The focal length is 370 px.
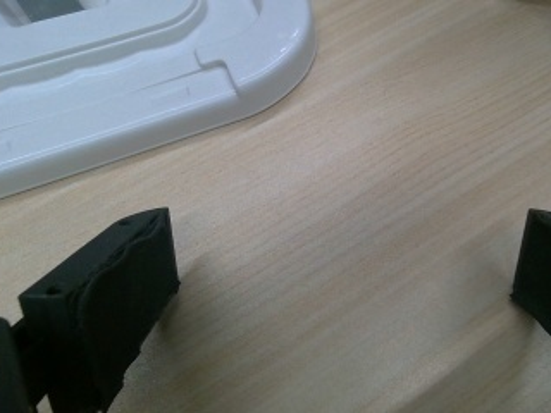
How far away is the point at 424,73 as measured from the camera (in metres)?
0.128

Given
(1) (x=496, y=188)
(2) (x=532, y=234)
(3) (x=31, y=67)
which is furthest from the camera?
(3) (x=31, y=67)

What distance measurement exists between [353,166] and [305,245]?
0.098ft

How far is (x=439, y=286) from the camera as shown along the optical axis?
0.310ft

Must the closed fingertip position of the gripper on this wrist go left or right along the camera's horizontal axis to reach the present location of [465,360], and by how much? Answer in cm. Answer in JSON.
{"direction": "right", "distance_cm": 2.5}

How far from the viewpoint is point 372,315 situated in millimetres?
93

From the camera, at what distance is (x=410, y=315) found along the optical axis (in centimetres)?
9.2

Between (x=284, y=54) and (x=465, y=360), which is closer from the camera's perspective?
(x=465, y=360)

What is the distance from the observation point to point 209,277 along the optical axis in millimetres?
101

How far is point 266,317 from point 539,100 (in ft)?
0.378

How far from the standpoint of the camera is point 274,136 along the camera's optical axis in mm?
121

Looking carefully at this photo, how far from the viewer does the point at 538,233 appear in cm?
7.4

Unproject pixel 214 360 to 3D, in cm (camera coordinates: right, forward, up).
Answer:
(-1.5, 9.2, -3.7)

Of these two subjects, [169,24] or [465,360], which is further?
[169,24]

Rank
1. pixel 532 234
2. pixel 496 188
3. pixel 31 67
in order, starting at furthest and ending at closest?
pixel 31 67, pixel 496 188, pixel 532 234

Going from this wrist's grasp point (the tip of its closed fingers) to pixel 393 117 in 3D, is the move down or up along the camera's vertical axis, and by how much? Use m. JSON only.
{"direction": "up", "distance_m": 0.036}

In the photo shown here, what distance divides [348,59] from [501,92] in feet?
0.179

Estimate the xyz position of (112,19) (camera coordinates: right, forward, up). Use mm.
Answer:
(-56, 133, 64)

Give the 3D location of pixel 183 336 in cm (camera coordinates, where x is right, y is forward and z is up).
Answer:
(-2.3, 9.5, -3.2)

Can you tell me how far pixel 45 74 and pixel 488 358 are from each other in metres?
0.156

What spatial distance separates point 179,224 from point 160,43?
0.066 meters

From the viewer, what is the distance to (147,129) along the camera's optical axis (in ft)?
0.382

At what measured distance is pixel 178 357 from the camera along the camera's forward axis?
0.093 meters

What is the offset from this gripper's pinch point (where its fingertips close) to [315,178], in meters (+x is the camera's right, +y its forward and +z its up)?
(-0.009, 0.001, 0.015)

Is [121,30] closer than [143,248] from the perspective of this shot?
No

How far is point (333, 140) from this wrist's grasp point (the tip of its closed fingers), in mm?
29
